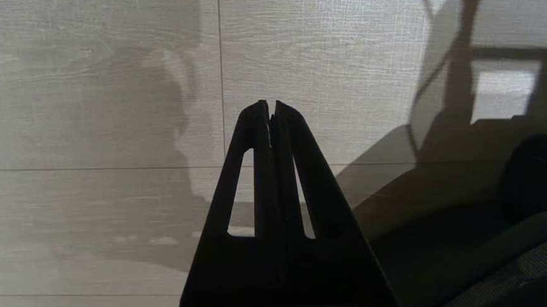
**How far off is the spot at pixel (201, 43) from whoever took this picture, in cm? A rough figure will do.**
41 centimeters.

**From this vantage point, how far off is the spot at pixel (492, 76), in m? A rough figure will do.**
0.45 meters.

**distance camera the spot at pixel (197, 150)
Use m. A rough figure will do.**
0.47 meters.

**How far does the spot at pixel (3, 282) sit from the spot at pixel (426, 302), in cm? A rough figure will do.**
53 centimeters.

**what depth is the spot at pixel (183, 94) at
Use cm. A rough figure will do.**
44 centimeters.

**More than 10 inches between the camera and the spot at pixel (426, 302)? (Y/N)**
Y.

